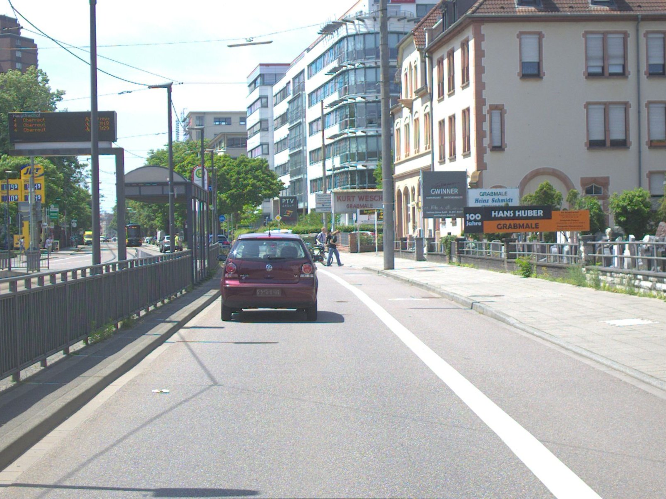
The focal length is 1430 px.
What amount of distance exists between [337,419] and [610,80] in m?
58.6

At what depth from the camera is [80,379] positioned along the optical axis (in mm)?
13131

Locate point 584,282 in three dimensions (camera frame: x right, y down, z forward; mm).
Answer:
(5899, 768, 33515)

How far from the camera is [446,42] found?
78.9 metres

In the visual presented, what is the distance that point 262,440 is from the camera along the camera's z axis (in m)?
9.88

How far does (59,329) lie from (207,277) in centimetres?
2112

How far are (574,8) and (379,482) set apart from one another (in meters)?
61.3

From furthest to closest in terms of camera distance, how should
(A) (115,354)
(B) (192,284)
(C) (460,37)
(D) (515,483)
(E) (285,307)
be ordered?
(C) (460,37)
(B) (192,284)
(E) (285,307)
(A) (115,354)
(D) (515,483)

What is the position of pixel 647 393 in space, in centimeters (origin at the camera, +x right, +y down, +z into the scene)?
(288, 131, 1311)

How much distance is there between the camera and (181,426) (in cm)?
1058

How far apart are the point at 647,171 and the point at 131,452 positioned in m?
60.8

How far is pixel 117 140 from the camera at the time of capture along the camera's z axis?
2199cm

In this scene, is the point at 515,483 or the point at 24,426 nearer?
the point at 515,483

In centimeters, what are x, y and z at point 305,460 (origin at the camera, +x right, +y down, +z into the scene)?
(-17, 134, 907)

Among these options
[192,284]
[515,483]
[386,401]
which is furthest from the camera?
[192,284]

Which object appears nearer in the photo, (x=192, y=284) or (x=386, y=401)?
(x=386, y=401)

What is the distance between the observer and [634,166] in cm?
6767

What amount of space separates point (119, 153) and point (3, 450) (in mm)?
13808

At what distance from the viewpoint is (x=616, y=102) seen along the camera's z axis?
67.6 metres

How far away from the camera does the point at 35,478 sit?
27.2 ft

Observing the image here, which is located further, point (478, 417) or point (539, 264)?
point (539, 264)

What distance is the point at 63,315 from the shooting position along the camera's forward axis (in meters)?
15.1

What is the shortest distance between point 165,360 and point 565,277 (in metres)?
21.4
